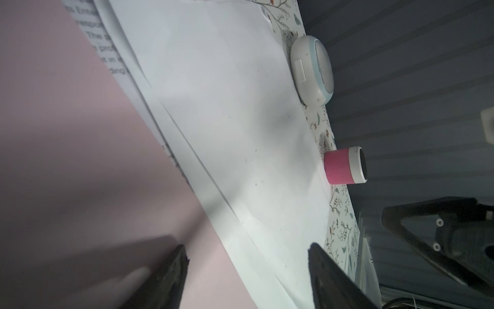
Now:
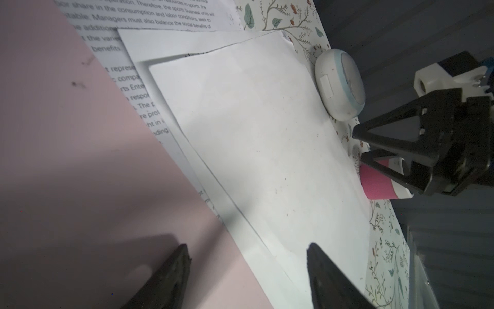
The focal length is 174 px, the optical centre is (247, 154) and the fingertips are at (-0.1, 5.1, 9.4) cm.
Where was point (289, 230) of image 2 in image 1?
[257, 199]
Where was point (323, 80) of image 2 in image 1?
[297, 64]
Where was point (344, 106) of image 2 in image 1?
[315, 93]
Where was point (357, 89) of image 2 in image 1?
[327, 79]
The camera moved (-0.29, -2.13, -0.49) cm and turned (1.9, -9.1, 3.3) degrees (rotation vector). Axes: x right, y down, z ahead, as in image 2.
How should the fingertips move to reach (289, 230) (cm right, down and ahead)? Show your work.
In image 1: (257, 199)
Lens distortion: small, but non-square pixels can throw off triangulation
Depth ≈ 15.8 cm
Right of the camera ≈ 3.8 cm
Down from the camera ≈ 6.4 cm
Offset = (right, down, depth) - fingertips = (3.8, 6.4, 15.8) - (-0.1, 5.1, 9.4) = (3.9, 1.3, 6.4) cm
Would closing now pinch that exact spot? no
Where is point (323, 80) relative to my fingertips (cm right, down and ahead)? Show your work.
In image 1: (297, 64)
Lens distortion: small
Corrected for the turn = (297, 64) rotated by (-1.9, 9.1, -3.3) degrees = (322, 63)
Disparity in y = 63 - 80 = -17 px
Pixels from centre = 63 - 154 = -91 px
Depth = (focal length * move down - pixels from centre * move ahead) / disparity = (174 * (-2.13) - (-91) * (-0.49)) / (-17) = (-370.62 - 44.59) / (-17) = -415.21 / (-17) = 24.4 cm
Right of the camera ≈ 10.8 cm
Down from the camera ≈ -9.8 cm
Offset = (right, down, depth) - fingertips = (10.8, -9.8, 24.4) - (-0.1, 5.1, 9.4) = (10.9, -14.9, 15.0) cm
Would closing now pinch that exact spot? no
